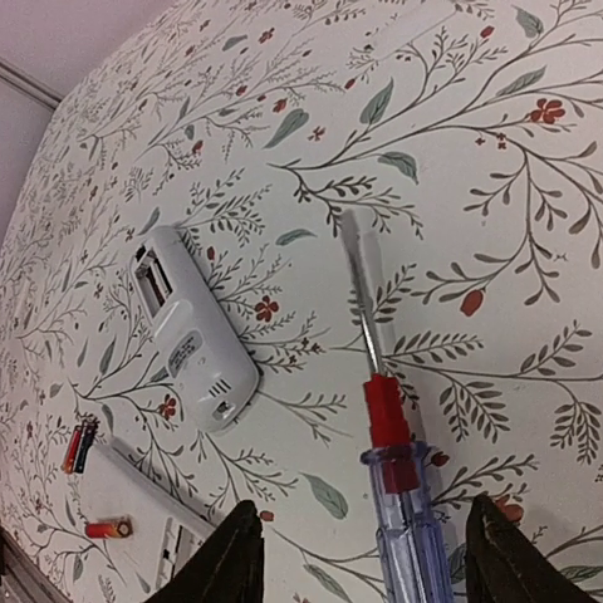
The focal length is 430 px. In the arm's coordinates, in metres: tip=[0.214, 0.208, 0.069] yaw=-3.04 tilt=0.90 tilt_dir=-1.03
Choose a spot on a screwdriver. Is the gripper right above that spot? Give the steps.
Screwdriver: at (388, 427)
Spot straight below the gripper: (444, 490)
Offset right in the image ~ -0.012 m
Offset up in the image ~ 0.024 m
Image right, in the arm's axes = (cos(yaw), sin(yaw)) = (cos(-3.04), sin(-3.04)) = (-0.995, -0.101)
Image up, in the arm's axes = (-sin(yaw), cos(yaw)) = (0.101, -0.995)
Move = offset right * image right + offset up * image up = -0.012 * (-0.995, -0.101) + 0.024 * (0.101, -0.995) = (0.014, -0.023) m
Goal = tip + move = (0.214, 0.208) + (0.014, -0.023) = (0.228, 0.185) m
Distance to move = sqrt(0.014**2 + (-0.023)**2) = 0.027 m
Lined up (within 0.02 m)? 0.027 >= 0.02, so no
